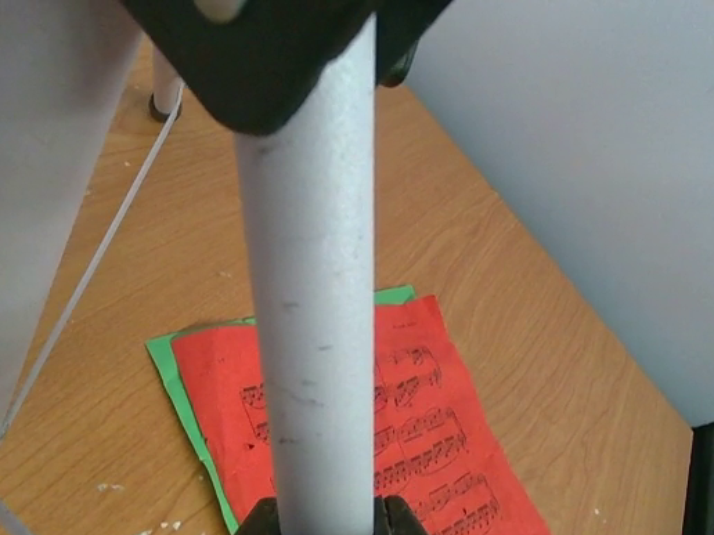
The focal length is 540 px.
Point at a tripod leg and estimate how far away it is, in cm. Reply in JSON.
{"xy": [306, 176], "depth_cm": 4.6}
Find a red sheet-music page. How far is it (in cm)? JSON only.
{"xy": [442, 459], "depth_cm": 34.2}
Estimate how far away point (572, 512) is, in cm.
39.5
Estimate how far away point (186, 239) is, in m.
0.31
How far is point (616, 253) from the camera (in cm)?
57.1
